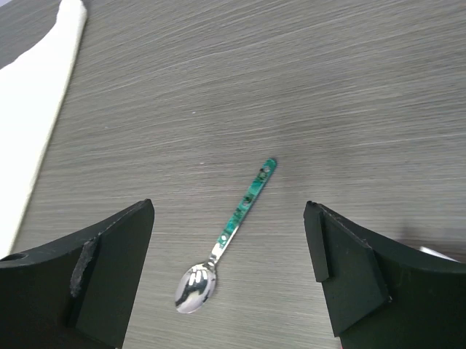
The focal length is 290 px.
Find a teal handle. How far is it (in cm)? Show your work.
Pixel: (267, 169)
Edge pixels: (218, 246), (274, 159)
Size in pixels = sqrt((274 - 218)**2 + (246 - 159)**2) = 103 px
Physical size ~ 12.0 cm
Distance from the camera = focal length * physical size / size in pixels = 290 * 12.0 / 103 = 33.8 cm
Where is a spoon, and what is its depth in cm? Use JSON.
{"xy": [196, 286], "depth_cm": 32.6}
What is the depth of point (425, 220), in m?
0.253
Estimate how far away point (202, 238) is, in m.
0.353
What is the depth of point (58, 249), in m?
0.081
